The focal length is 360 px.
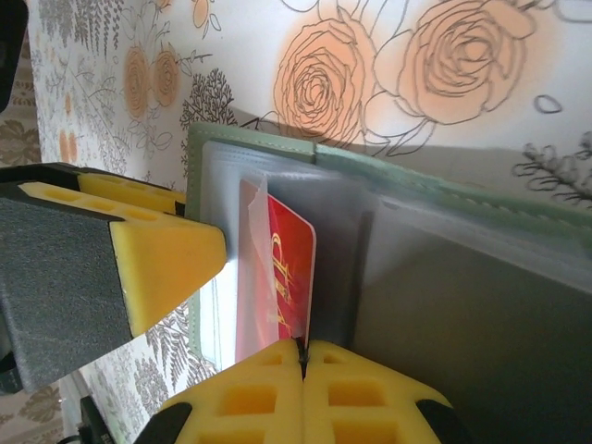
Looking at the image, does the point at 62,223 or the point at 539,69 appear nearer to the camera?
the point at 539,69

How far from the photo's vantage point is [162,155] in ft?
0.623

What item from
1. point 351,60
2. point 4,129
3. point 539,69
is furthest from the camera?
point 4,129

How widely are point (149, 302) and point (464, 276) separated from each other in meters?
0.086

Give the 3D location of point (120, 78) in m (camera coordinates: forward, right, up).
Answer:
(0.223, -0.111, 0.089)

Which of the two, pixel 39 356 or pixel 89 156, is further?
pixel 89 156

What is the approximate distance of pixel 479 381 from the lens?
0.079 metres

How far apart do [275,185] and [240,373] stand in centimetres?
5.9

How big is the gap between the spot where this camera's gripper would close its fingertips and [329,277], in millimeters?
24

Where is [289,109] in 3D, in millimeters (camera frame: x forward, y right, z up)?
(115, -3, 36)

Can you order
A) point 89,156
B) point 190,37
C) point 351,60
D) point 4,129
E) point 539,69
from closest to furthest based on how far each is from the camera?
1. point 539,69
2. point 351,60
3. point 190,37
4. point 89,156
5. point 4,129

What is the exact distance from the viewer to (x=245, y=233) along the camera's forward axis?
0.123 m

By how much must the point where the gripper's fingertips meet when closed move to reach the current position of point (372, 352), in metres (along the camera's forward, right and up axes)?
(0.005, 0.019, 0.000)

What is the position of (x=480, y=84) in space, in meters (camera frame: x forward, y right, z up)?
(0.073, 0.037, 0.028)

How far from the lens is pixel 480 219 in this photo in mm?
73

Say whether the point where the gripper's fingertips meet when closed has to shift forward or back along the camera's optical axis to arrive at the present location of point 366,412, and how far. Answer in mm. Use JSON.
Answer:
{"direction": "back", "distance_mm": 34}

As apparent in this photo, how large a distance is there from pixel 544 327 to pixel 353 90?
0.230 feet

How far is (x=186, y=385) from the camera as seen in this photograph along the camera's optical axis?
202 mm

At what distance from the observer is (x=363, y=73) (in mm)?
93

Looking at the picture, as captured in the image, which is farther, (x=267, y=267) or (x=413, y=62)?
(x=267, y=267)

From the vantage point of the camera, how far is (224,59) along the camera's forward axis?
0.139 m

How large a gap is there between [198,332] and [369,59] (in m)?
0.142

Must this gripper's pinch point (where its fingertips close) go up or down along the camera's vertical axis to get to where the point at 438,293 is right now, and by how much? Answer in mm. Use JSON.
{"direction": "up", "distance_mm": 19}

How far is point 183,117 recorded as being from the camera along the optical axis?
16.8 centimetres

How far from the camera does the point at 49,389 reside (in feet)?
1.956

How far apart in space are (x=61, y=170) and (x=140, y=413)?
22.0cm

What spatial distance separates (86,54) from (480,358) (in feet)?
1.050
